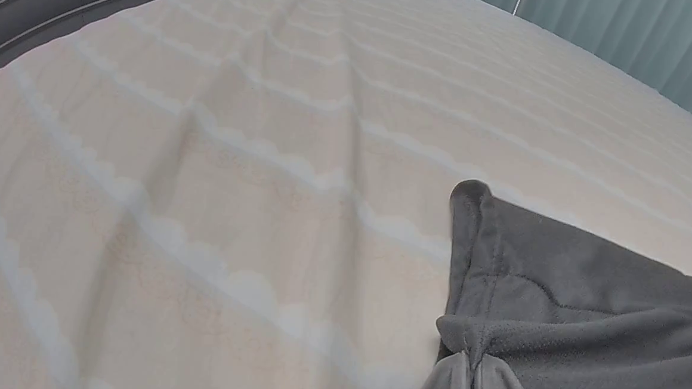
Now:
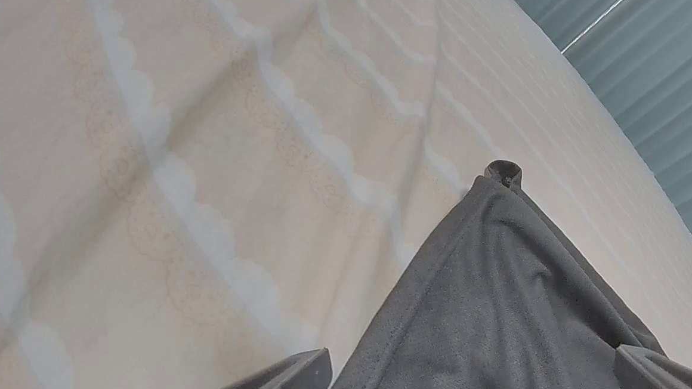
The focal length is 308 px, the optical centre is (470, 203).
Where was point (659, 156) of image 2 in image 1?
[656, 70]
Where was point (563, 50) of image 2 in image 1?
[514, 8]
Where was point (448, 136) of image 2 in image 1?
[392, 186]
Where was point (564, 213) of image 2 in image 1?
[574, 200]
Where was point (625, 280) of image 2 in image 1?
[675, 238]
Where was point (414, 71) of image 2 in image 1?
[328, 126]
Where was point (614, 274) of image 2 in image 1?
[660, 239]
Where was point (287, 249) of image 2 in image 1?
out of view
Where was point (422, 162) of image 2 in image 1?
[364, 240]
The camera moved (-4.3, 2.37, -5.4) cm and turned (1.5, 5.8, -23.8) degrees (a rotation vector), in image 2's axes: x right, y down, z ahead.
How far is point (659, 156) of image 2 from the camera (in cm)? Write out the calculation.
In image 1: (656, 70)
Lens distortion: too large to triangulate
Depth ~ 143.2 cm
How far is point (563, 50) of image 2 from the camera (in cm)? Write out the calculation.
In image 1: (514, 8)
Lens distortion: too large to triangulate
Depth ~ 142.8 cm
